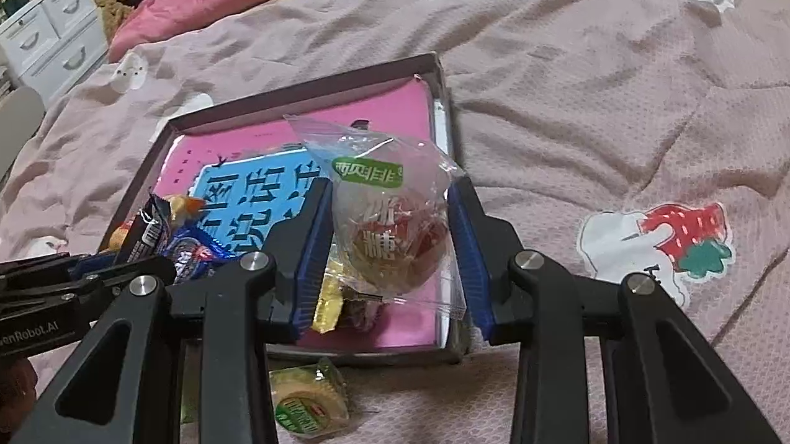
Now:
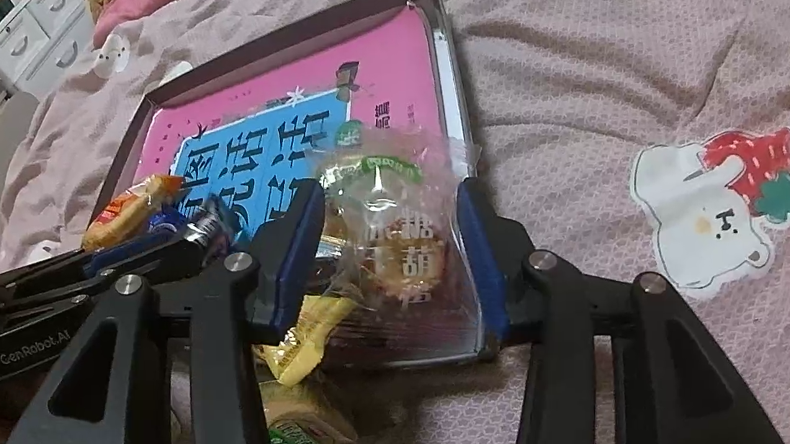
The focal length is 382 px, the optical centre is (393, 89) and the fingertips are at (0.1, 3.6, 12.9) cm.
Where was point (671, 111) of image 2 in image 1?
[621, 185]
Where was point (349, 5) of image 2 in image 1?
[363, 72]
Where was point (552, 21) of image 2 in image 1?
[532, 105]
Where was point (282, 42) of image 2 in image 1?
[301, 94]
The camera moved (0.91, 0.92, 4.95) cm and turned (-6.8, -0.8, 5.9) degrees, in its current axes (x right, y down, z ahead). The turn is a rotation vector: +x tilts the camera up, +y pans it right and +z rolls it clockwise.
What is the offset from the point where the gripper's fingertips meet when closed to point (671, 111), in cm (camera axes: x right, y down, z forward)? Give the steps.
Match in image 1: (621, 185)
Lens distortion: too large to triangulate
Estimated depth ~ 15.0 cm
Right of the camera ~ 13.5 cm
Down from the camera ~ 1.1 cm
Offset = (right, down, depth) - fingertips = (13.5, 1.1, 15.0) - (0.1, 3.6, 12.9) = (13.4, -2.5, 2.1) cm
Is that point where the fingertips would close? no
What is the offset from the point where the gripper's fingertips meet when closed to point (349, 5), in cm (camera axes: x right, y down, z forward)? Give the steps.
Match in image 1: (363, 72)
Lens distortion: small
Corrected for the turn = (363, 72) rotated by (6.8, 0.8, -5.9) degrees = (364, 29)
Parallax in y = 29 - 5 = 24 px
Pixels from centre = 29 - 89 = -60 px
Depth = (focal length * move down - pixels from centre * move ahead) / parallax = (382 * 0.92 - (-60) * 4.95) / 24 = (351.44 - (-297)) / 24 = 648.44 / 24 = 27.0 cm
Right of the camera = (x - centre x) * depth / focal length = (349 - 393) * 27.0 / 382 = -3.1 cm
Down from the camera = (y - centre y) * depth / focal length = (5 - 89) * 27.0 / 382 = -5.9 cm
Offset = (right, down, depth) - fingertips = (-3.1, -5.9, 27.0) - (0.1, 3.6, 12.9) = (-3.2, -9.5, 14.1) cm
Is that point where the fingertips would close? no
